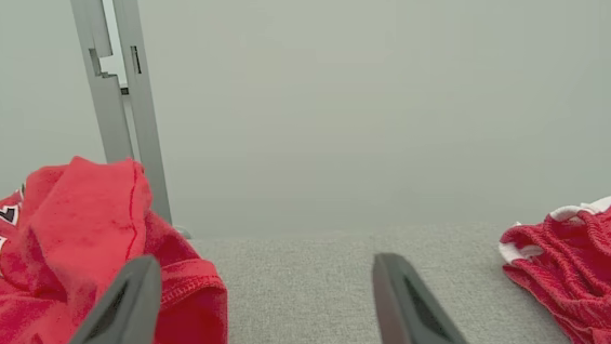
* **farther-by the surface at (9, 142) vs the surface at (72, 275):** 514 mm
* **measured distance the surface at (515, 306) to the surface at (251, 79):** 461 mm
* **camera distance difference the surface at (264, 39) vs the surface at (94, 241):** 487 mm
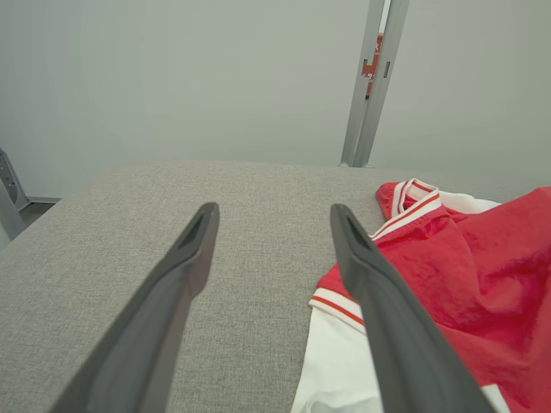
* **measured distance the surface at (156, 336) to the surface at (16, 27):** 872 mm
* **camera distance difference the surface at (303, 225) vs the surface at (156, 336):** 245 mm
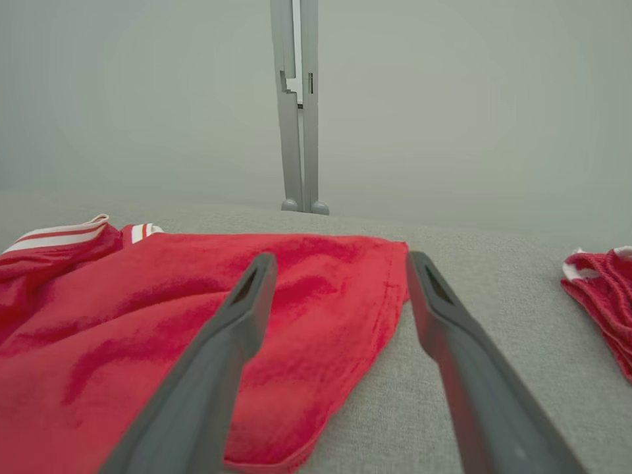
* **measured distance the surface at (615, 220) to the surface at (115, 270):** 822 mm
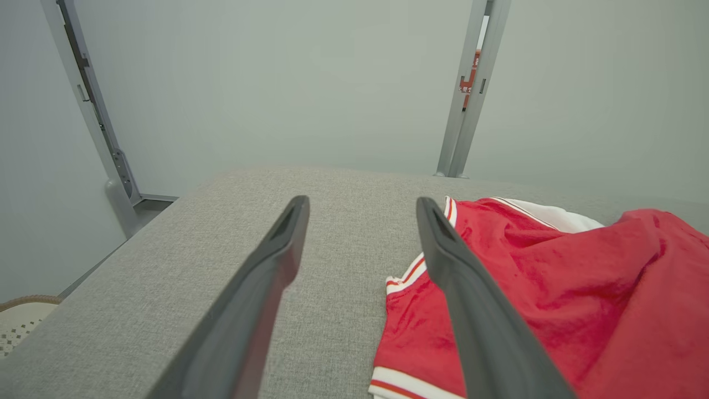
* **measured distance the surface at (483, 42) to the surface at (529, 235):** 524 mm
